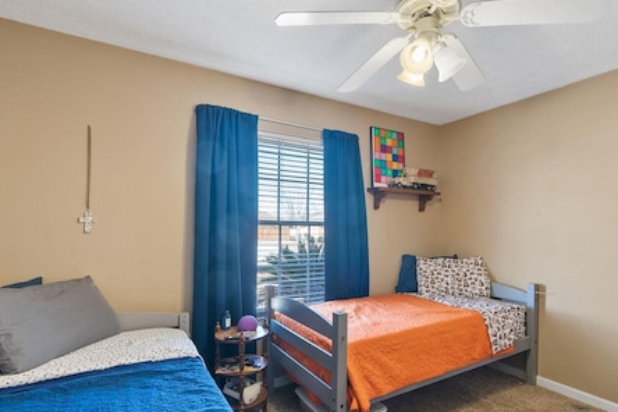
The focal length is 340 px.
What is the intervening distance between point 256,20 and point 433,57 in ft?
3.31

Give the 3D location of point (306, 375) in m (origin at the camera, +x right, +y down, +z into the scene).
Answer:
(0.00, 1.01, 1.97)

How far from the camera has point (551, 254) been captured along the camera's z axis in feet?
8.31

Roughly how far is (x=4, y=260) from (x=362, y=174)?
251 cm

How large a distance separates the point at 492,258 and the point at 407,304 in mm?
1017

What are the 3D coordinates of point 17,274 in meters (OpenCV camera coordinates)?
(-1.60, 0.40, 2.09)

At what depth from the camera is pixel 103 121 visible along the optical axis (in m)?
2.35

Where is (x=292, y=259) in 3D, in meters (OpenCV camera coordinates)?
(-0.11, 0.47, 2.92)

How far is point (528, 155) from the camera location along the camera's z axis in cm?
278

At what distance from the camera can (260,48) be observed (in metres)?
2.29

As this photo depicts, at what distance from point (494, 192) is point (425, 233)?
0.80 m

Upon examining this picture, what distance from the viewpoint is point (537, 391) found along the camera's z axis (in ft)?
7.92

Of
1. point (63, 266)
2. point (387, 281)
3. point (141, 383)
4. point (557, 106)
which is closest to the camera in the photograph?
point (141, 383)

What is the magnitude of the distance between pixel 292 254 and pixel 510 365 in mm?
2144

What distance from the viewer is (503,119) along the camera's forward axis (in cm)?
302

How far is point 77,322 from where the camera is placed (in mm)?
1820

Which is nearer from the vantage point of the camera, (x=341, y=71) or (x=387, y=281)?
(x=341, y=71)

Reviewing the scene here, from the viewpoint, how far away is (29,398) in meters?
1.32

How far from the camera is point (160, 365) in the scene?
1.62 m

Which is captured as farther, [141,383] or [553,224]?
[553,224]

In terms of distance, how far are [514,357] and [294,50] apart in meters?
3.00

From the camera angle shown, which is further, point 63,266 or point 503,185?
point 503,185

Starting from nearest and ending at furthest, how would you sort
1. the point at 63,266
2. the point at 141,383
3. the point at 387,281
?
the point at 141,383
the point at 63,266
the point at 387,281
